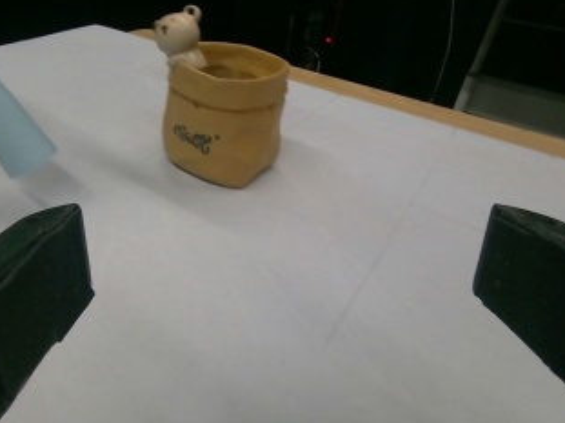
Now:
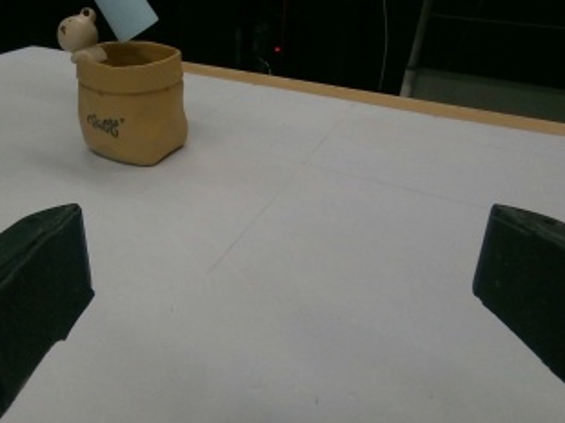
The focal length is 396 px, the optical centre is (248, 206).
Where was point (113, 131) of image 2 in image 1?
[204, 147]
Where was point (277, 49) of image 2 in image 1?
[327, 40]
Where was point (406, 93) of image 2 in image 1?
[462, 103]
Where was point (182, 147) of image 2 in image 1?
[270, 168]
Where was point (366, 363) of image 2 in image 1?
out of view
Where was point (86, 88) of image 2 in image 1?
[179, 95]
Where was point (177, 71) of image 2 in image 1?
[282, 89]
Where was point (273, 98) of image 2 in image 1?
[362, 114]
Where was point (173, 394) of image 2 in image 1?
out of view
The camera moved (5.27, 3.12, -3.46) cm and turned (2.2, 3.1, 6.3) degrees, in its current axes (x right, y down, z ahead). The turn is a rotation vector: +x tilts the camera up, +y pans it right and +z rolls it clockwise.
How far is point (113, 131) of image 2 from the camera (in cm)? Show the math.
Same point in image 1: (204, 147)
Lens distortion: small
Without the rotation = (204, 147) rotated by (-2.2, -3.1, -6.3) degrees = (177, 168)
Disparity in x = 177 - 113 = 64 px
Pixels from centre = 177 - 248 = -71 px
Depth = (focal length * move right - pixels from centre * move ahead) / disparity = (396 * 5.27 - (-71) * (-3.46)) / 64 = (2086.92 - 245.66) / 64 = 1841.26 / 64 = 28.8 cm
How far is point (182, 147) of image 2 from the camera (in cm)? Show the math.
Same point in image 1: (270, 168)
Lens distortion: small
Without the rotation = (270, 168) rotated by (-2.2, -3.1, -6.3) degrees = (245, 182)
Disparity in x = 245 - 182 = 63 px
Pixels from centre = 245 - 248 = -3 px
Depth = (focal length * move right - pixels from centre * move ahead) / disparity = (396 * 5.27 - (-3) * (-3.46)) / 63 = (2086.92 - 10.38) / 63 = 2076.54 / 63 = 33.0 cm
